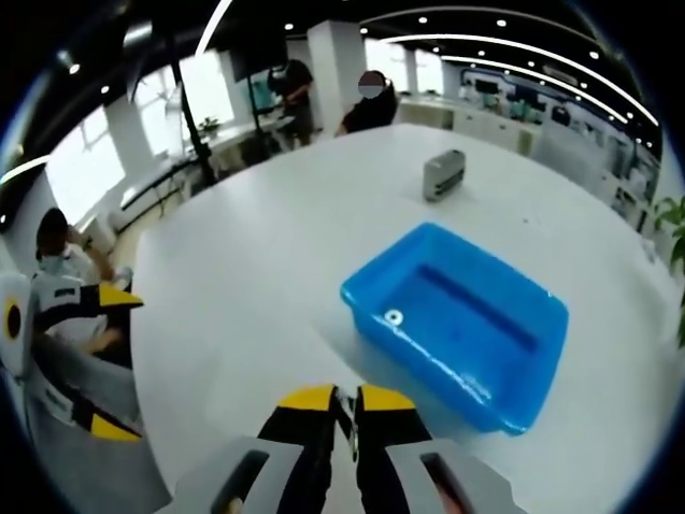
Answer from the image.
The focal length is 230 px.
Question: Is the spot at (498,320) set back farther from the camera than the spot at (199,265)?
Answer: nope

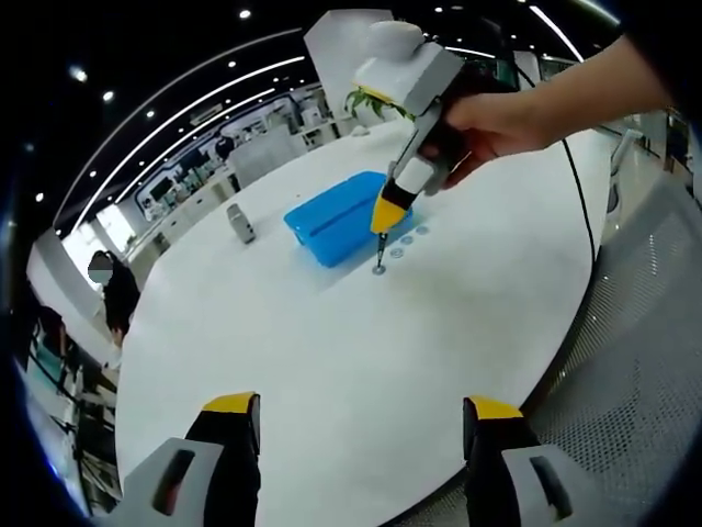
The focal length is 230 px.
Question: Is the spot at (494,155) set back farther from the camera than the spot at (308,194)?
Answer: nope

